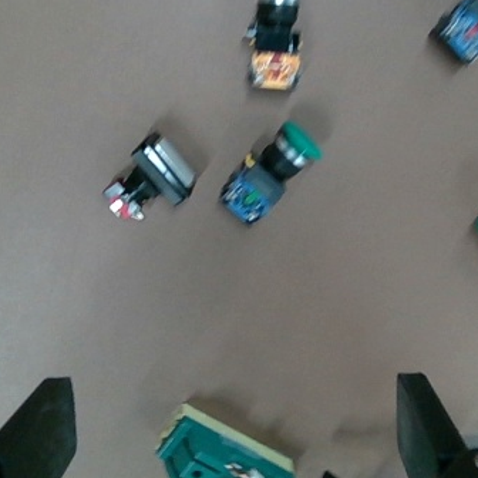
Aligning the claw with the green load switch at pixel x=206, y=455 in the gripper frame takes 0.040 metres to the left and 0.193 metres down.
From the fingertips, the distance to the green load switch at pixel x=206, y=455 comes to 0.328 metres.
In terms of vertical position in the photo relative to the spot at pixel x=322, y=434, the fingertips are further up.
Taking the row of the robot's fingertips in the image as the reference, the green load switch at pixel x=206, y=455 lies below it.
